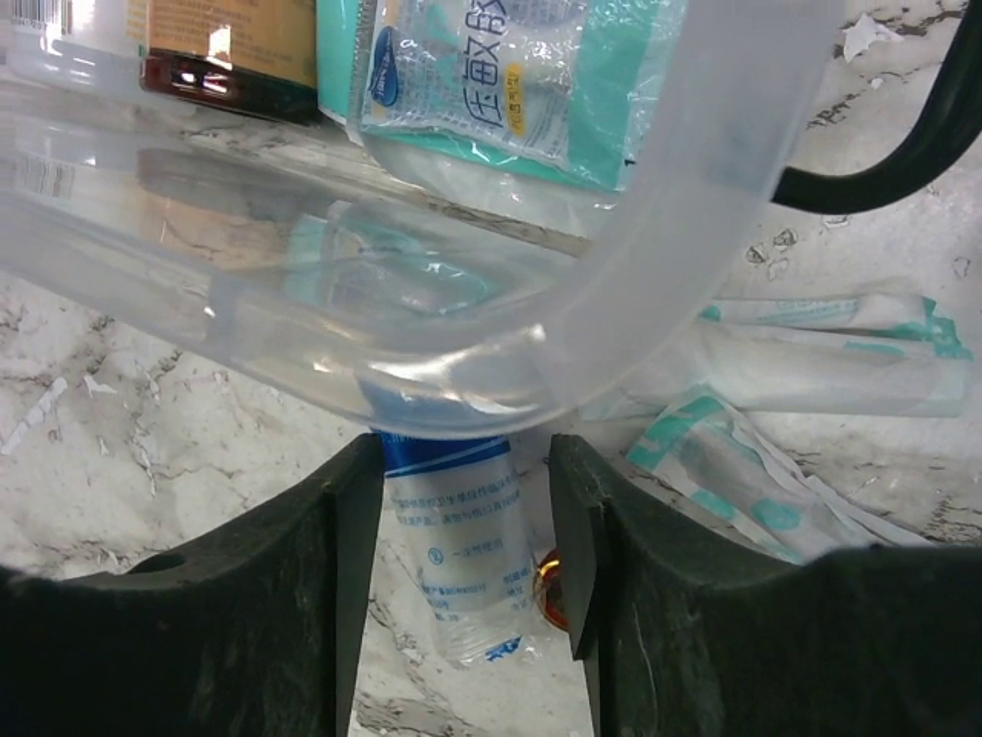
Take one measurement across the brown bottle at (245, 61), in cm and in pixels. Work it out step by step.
Real size ≈ 4.1 cm
Opposite edges: (143, 61), (315, 61)
Apparent size = 315 - 143 = 172 px
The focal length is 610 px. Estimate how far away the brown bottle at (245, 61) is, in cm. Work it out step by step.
Depth = focal length · real size / apparent size = 610 · 4.1 / 172 = 14.5 cm
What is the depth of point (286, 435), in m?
0.21
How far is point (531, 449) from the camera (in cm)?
17.8
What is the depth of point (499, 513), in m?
0.16
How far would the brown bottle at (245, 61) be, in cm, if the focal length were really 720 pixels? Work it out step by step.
Depth = focal length · real size / apparent size = 720 · 4.1 / 172 = 17.2 cm
